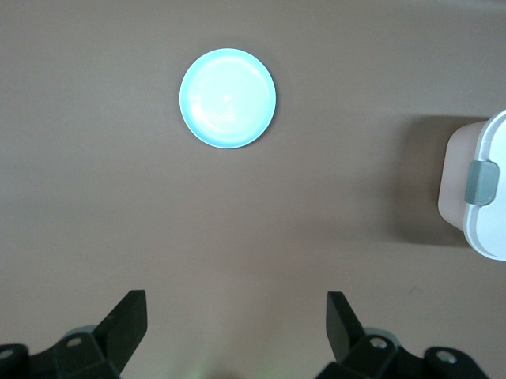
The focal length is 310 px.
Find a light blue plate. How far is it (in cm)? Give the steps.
Pixel: (227, 94)
Edges: (227, 48), (227, 148)
Size in pixels = 148 - 48 = 100 px
Real size ~ 18.6 cm
Distance = focal length * real size / size in pixels = 310 * 18.6 / 100 = 57.7 cm
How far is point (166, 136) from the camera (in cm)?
62.1
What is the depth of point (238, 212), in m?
0.638
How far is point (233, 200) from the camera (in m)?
0.634
